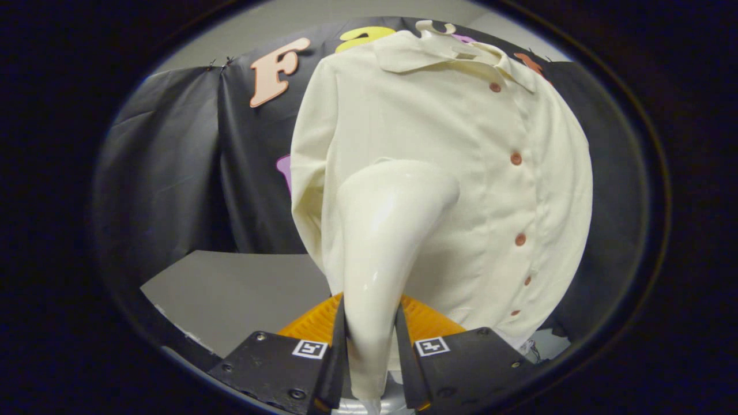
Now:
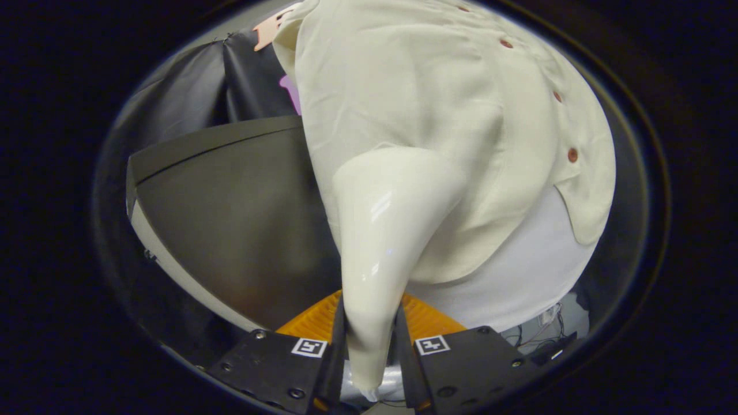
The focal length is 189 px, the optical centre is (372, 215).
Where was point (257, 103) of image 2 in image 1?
[252, 177]
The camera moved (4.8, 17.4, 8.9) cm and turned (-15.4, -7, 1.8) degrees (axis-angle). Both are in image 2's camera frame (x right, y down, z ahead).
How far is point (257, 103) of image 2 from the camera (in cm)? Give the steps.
In image 1: (252, 177)
Lens distortion: too large to triangulate
Depth by eye ≈ 44.6 cm
